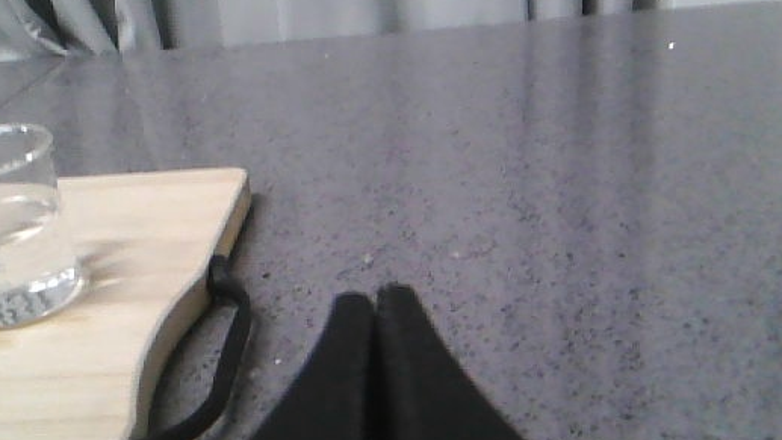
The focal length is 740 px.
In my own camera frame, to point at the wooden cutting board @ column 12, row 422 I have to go down.
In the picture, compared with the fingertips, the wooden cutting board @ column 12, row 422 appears lower.
